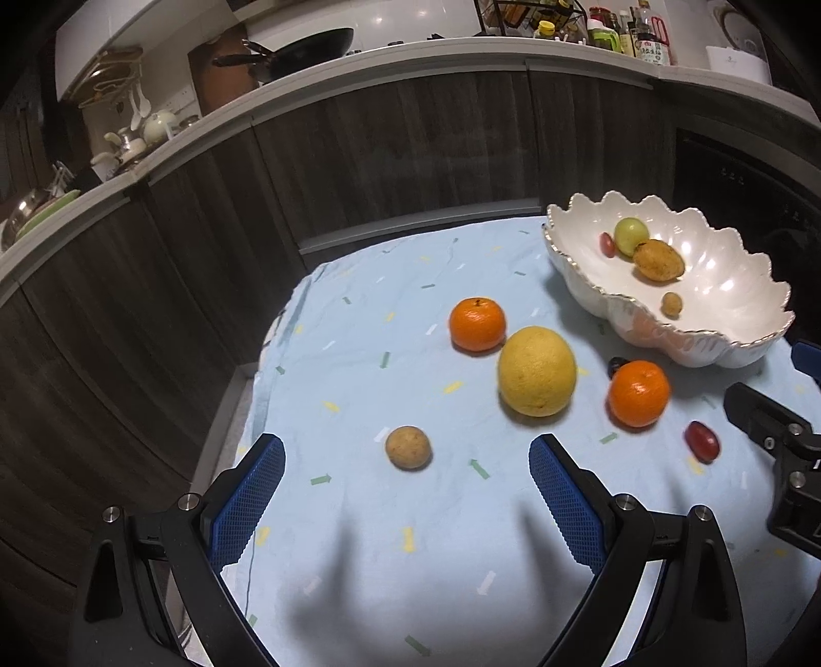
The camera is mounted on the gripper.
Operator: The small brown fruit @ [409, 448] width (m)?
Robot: Around 0.027m
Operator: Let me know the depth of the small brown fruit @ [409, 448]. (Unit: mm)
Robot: Around 179mm
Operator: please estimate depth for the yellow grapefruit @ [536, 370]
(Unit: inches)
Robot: Around 6.8in
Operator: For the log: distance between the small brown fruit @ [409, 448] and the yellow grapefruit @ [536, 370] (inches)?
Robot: Around 3.5in
